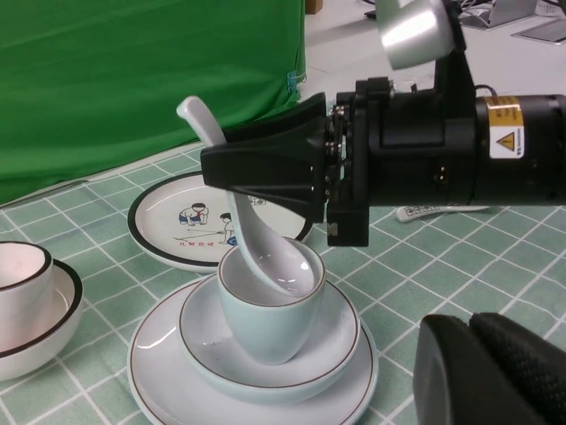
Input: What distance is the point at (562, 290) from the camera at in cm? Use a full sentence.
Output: The depth of the point at (562, 290) is 50.4 cm.
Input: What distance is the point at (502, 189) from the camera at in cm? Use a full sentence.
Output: The depth of the point at (502, 189) is 27.5 cm.
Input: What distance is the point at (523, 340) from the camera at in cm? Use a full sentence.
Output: The depth of the point at (523, 340) is 10.0 cm.
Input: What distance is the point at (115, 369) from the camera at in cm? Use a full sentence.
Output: The depth of the point at (115, 369) is 39.4 cm.
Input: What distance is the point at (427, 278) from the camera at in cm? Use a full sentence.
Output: The depth of the point at (427, 278) is 51.0 cm.
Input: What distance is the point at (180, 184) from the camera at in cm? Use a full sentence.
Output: The depth of the point at (180, 184) is 60.7 cm.
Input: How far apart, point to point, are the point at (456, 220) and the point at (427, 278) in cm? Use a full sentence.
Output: The point at (456, 220) and the point at (427, 278) are 12.1 cm apart.
